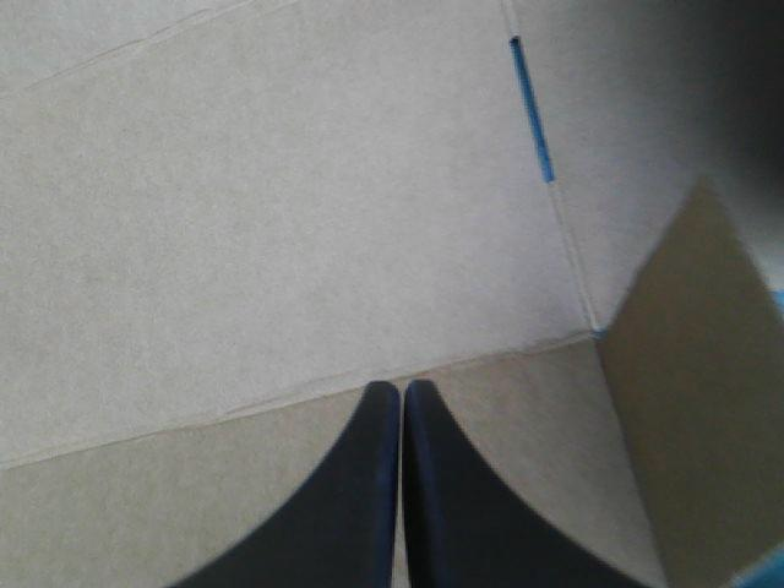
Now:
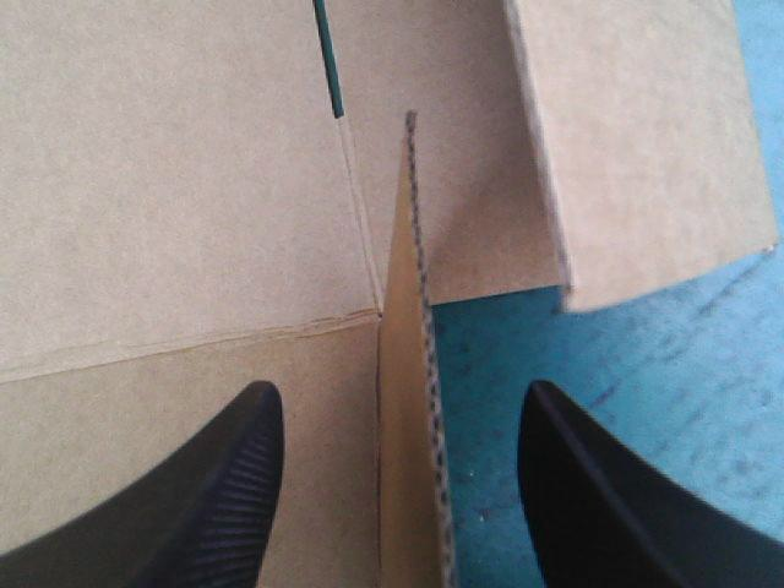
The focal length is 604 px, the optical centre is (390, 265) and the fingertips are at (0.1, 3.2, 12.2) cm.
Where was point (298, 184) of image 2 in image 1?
[515, 235]
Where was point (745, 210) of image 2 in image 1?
out of view
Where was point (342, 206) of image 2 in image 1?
[555, 250]
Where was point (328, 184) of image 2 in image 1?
[541, 234]
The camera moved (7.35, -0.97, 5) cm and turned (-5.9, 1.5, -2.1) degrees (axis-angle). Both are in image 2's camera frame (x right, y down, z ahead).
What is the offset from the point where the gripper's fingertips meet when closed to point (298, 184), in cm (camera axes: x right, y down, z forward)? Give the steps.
In image 1: (515, 235)
Lens distortion: small
Corrected for the turn = (515, 235) rotated by (5.9, -1.5, 2.1) degrees = (502, 177)
Parallax in x = 502 − 298 = 204 px
Pixels from centre = 502 − 390 = 112 px
Depth = (focal length × move right − pixels from centre × move ahead) / parallax = (604 × 7.35 − 112 × 5) / 204 = (4439.4 − 560) / 204 = 3879.4 / 204 = 19.0 cm
Right of the camera = (x − centre x) × depth / focal length = (298 − 390) × 19.0 / 604 = -2.9 cm
Down from the camera = (y − centre y) × depth / focal length = (184 − 265) × 19.0 / 604 = -2.5 cm
Offset = (right, down, depth) − fingertips = (-2.9, -2.5, 19.0) − (0.1, 3.2, 12.2) = (-3.0, -5.7, 6.8) cm
Is that point where the fingertips would close? no
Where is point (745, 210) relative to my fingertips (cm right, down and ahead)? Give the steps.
In image 1: out of view, so can't triangulate
Estimated depth ≈ 11.6 cm
Right of the camera = (x − centre x) × depth / focal length = (745 − 390) × 11.6 / 604 = 6.8 cm
Down from the camera = (y − centre y) × depth / focal length = (210 − 265) × 11.6 / 604 = -1.1 cm
Offset = (right, down, depth) − fingertips = (6.8, -1.1, 11.6) − (0.1, 3.2, 12.2) = (6.7, -4.3, -0.6) cm
Is that point where the fingertips would close? no
